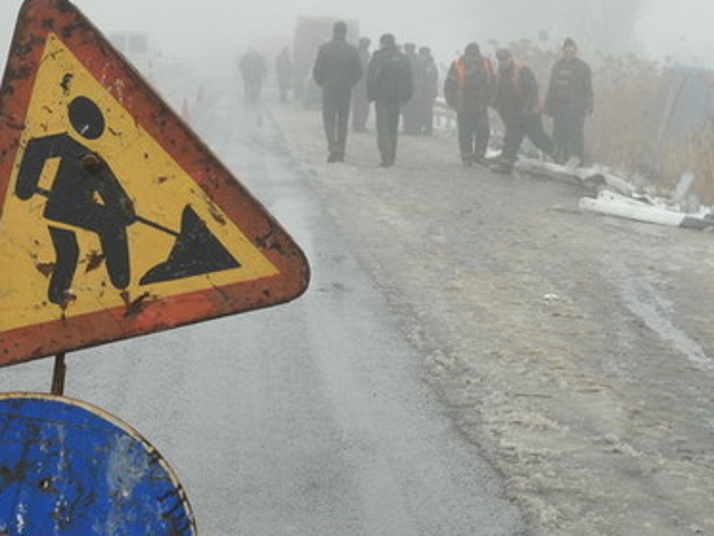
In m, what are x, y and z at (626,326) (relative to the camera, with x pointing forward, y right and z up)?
(8.39, 1.49, -0.32)

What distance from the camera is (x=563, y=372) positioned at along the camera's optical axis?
697cm

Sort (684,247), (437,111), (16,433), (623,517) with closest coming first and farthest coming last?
(16,433) < (623,517) < (684,247) < (437,111)

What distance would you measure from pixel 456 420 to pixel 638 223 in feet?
27.2

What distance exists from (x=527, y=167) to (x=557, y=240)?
21.4 ft

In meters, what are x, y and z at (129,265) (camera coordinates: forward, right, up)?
(2.80, -0.42, 0.01)

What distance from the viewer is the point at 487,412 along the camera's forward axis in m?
6.13

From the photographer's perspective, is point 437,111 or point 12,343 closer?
point 12,343

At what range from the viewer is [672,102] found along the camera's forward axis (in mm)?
19794

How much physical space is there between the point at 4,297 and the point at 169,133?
1.39 feet

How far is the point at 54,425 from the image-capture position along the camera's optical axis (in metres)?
2.62

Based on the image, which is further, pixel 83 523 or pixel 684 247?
pixel 684 247

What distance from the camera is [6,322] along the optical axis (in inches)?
109

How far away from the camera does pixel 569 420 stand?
6.03 metres

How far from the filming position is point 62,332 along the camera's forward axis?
278 centimetres

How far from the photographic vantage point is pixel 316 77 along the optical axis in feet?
66.6

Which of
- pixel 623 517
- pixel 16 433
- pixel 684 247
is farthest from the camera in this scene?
pixel 684 247

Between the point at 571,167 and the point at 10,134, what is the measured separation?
53.2 ft

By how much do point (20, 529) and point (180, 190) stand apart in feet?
2.21

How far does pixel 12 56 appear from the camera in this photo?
2762 mm

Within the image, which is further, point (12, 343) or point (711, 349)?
point (711, 349)

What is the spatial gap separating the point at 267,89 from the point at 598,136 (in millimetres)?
31652

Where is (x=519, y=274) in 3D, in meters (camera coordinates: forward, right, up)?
(10.22, 1.10, -0.04)
